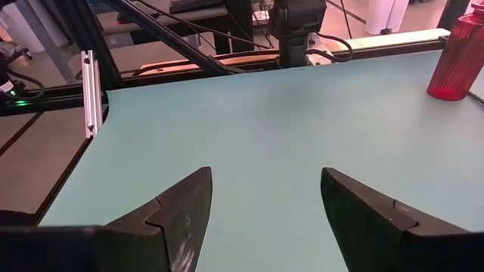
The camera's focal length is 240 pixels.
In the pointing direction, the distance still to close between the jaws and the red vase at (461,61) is 0.270 m.
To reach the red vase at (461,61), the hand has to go right.
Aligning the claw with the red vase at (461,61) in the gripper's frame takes 0.303 m right and 0.035 m up.
